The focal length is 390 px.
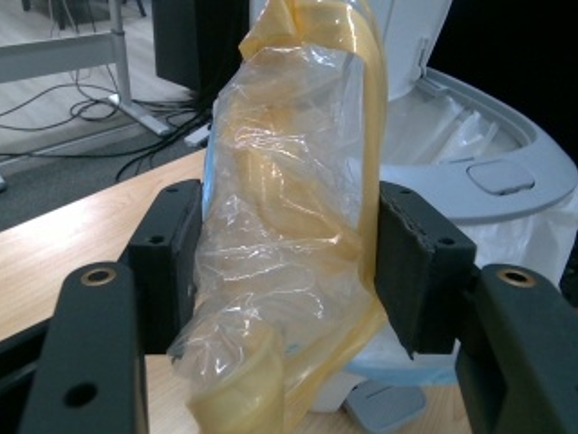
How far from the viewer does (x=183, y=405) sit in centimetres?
33.2

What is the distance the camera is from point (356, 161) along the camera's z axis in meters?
0.10

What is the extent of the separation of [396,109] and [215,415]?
1.033 ft

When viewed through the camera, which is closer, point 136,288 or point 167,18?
point 136,288

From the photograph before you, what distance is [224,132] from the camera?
107 millimetres

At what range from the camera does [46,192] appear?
1437mm

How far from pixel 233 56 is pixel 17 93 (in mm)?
1185

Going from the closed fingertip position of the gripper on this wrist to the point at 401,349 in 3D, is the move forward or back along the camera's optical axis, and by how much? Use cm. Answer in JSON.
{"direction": "forward", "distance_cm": 11.3}

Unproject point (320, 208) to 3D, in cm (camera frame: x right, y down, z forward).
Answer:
(0.8, -0.2, 10.0)

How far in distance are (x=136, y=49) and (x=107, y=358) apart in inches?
121.50

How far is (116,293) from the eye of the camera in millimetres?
68

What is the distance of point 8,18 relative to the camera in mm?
2675

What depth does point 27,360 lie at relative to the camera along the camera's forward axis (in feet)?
0.22

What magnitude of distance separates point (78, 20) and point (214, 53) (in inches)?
54.83

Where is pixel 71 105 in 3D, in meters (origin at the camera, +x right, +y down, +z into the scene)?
(-1.141, -0.583, 1.967)

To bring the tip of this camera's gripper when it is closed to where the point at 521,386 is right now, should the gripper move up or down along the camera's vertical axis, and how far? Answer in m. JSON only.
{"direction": "down", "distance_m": 0.017}

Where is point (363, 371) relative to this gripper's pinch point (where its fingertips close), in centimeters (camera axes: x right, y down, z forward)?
(4.3, 8.3, 12.0)

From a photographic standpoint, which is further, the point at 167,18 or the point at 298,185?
the point at 167,18

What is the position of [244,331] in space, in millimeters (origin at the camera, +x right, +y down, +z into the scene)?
(-10, 26, 89)

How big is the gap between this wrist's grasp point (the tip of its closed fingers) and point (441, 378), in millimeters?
173

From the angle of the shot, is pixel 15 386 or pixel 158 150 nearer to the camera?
pixel 15 386

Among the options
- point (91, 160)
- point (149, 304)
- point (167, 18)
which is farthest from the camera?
point (167, 18)

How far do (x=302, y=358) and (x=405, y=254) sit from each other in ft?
0.11

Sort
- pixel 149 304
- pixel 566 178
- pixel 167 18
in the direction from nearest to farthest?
pixel 149 304
pixel 566 178
pixel 167 18

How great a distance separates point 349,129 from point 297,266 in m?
0.04

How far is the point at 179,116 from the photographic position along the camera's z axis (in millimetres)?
2041

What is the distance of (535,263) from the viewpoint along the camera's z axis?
21.4cm
